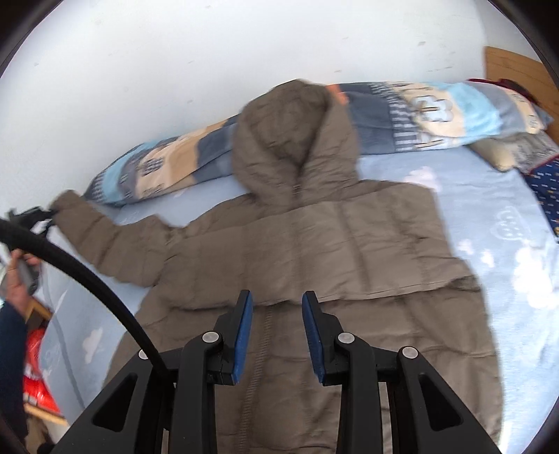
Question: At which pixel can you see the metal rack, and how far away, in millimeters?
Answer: I can't spot any metal rack.

Question: Find the depth of the spot at pixel <142, 146>. Measure in millimeters.
Answer: 869 millimetres

Question: Please tell me the depth of the spot at pixel <155, 330> as seen from the camera. Measure in millimeters.
Answer: 261 millimetres

